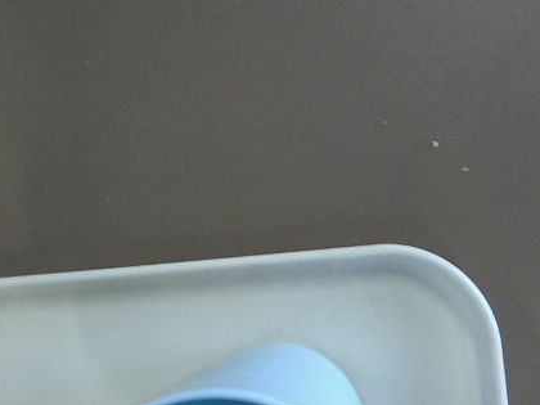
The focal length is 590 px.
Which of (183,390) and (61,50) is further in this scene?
(61,50)

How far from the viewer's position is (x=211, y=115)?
0.213m

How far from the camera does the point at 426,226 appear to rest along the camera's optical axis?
0.656ft

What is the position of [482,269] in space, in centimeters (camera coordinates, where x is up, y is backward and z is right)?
(-2.3, -19.7, 7.2)

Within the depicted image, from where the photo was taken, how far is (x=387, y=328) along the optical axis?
20.1 cm

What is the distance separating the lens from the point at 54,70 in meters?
0.223

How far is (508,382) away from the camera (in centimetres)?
19.6

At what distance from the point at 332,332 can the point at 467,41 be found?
0.109m

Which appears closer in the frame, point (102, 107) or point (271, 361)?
point (271, 361)

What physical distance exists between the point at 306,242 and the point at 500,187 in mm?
68

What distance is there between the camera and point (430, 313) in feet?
0.652

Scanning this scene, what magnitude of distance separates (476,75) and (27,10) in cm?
16.5

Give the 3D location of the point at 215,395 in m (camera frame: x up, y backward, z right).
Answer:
(-0.058, -0.183, -0.016)

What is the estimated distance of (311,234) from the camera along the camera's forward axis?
0.207m

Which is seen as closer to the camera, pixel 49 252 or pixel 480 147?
pixel 480 147

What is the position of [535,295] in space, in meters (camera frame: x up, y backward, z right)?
(-0.031, -0.194, 0.088)

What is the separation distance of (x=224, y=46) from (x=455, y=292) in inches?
4.58

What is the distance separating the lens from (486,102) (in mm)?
196

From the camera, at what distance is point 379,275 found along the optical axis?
0.201 m

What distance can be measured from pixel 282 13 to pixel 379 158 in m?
0.062

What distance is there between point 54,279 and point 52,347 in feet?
0.083
